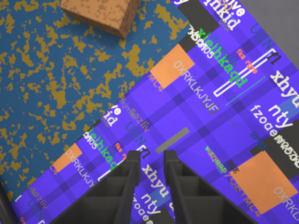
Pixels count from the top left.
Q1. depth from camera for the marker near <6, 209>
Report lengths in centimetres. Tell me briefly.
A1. Depth: 19.2 centimeters.

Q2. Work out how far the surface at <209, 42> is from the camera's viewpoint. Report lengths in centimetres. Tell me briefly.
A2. Somewhere near 16.2 centimeters.

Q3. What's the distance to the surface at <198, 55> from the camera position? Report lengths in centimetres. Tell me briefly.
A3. Looks like 16.4 centimeters.

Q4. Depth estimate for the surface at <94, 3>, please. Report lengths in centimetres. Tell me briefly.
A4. It's 15.3 centimeters away.

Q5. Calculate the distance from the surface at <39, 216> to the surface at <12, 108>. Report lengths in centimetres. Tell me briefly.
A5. roughly 13.0 centimeters

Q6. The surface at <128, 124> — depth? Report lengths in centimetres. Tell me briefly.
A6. Roughly 17.7 centimeters from the viewpoint.

